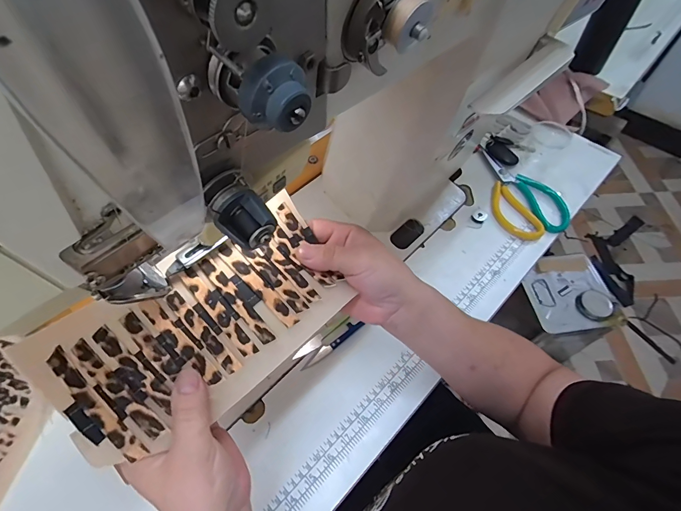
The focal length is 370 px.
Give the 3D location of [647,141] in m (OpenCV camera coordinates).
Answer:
(1.321, -0.489, 1.582)

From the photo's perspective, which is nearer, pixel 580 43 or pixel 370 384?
pixel 370 384

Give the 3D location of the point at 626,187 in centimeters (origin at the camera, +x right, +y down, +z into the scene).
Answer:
(116.2, -27.8, 149.5)

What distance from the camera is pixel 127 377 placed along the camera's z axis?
242mm

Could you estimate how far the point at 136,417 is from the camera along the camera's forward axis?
0.772 feet

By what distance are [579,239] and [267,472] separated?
1447mm

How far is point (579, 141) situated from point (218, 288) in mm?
633

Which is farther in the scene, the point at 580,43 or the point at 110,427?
the point at 580,43

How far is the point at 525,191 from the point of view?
552 mm

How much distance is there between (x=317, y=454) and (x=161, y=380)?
0.20 meters

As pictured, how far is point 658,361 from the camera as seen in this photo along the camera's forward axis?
115.7 cm

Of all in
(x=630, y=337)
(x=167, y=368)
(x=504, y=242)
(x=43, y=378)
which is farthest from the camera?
(x=630, y=337)

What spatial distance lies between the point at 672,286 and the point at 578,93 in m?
0.99

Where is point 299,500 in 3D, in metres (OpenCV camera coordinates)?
(-0.040, 0.237, 0.355)

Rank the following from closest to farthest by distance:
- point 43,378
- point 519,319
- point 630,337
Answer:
point 43,378 → point 519,319 → point 630,337

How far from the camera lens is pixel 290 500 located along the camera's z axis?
354 millimetres

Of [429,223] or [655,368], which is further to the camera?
[655,368]

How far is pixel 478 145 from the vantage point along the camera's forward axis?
593mm

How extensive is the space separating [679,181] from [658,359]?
0.78 meters

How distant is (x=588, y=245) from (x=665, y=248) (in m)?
0.28

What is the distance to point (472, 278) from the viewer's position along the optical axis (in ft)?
1.58

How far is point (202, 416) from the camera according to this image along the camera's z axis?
0.784ft

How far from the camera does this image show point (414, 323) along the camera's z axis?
0.32 metres
